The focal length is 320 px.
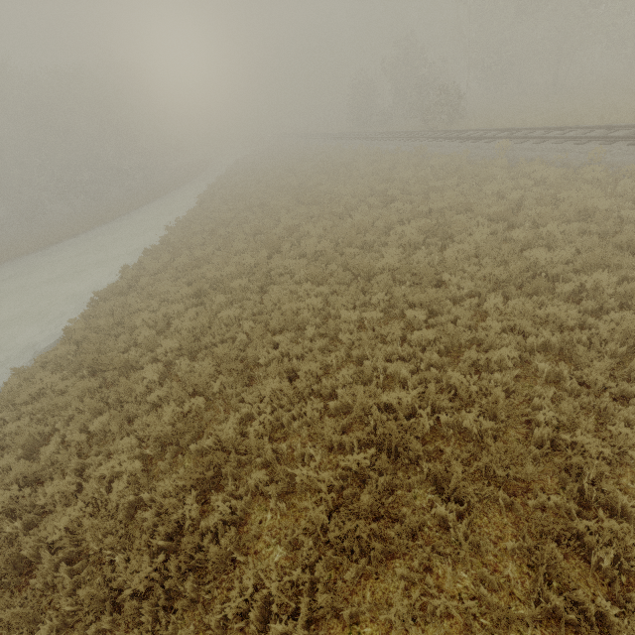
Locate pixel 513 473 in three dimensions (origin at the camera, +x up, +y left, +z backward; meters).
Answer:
(-2.06, -2.58, -4.18)

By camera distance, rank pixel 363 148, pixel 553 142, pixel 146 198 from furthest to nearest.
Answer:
pixel 146 198 > pixel 363 148 > pixel 553 142

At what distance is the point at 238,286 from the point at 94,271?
14.5m

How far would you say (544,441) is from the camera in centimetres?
468

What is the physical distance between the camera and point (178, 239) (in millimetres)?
18469

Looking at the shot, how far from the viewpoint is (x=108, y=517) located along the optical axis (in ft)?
18.0

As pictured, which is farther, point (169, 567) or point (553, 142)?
point (553, 142)

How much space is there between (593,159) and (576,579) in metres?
14.6

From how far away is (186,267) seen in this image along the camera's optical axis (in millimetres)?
13500

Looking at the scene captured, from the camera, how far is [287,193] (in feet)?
70.9

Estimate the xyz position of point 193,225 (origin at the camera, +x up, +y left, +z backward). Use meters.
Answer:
(5.76, 7.75, -19.92)

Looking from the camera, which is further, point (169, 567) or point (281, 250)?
point (281, 250)

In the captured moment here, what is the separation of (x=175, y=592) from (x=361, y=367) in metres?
4.63

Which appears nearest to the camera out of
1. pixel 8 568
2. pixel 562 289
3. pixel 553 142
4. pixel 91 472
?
pixel 8 568

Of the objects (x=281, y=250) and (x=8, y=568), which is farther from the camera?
(x=281, y=250)

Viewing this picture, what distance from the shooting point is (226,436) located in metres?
5.76

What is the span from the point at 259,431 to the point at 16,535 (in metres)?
4.58

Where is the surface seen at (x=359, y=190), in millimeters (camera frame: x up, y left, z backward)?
(6689, -2212, -16656)

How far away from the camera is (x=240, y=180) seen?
29.1m

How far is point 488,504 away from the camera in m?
4.35
